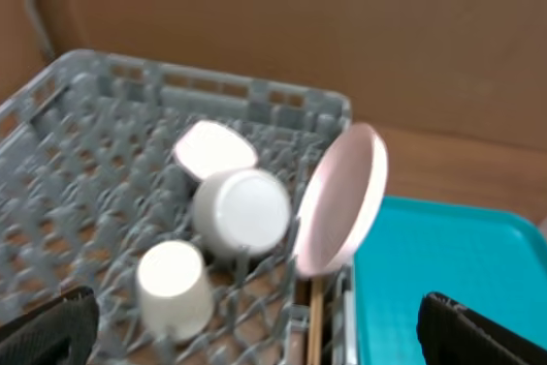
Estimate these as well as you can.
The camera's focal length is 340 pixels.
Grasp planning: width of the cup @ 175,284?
Maybe 6.6 cm.
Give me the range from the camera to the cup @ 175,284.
Its depth is about 29.1 cm.
